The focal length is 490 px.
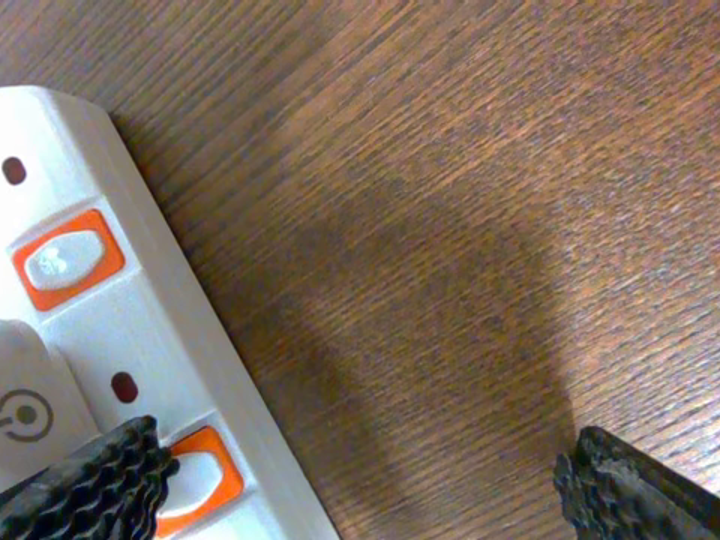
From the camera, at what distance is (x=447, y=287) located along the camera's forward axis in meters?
0.109

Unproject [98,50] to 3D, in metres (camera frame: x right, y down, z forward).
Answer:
(-0.074, -0.062, 0.138)

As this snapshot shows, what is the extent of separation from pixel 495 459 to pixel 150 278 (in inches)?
3.39

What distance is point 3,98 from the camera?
0.111 meters

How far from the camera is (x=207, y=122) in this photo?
0.127 m

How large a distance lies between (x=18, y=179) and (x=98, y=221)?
0.021 meters

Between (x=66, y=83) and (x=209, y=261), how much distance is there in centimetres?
7.0

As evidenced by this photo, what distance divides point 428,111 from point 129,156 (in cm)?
7.7

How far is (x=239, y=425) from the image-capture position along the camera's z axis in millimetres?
106

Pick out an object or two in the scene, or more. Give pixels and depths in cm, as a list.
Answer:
- orange-framed switch (203,468): 10.2 cm
- strip (92,179): 11.0 cm

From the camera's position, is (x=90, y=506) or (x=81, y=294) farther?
(x=81, y=294)

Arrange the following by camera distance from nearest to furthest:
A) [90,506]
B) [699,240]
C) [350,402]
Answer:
[90,506] < [699,240] < [350,402]

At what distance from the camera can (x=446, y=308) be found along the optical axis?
110mm

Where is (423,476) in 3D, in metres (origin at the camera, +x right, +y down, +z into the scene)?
(0.015, 0.048, 0.113)

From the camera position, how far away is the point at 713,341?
0.308 feet

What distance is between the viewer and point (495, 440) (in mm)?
108

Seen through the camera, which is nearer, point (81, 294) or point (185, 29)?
point (81, 294)

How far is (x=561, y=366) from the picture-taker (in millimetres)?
103
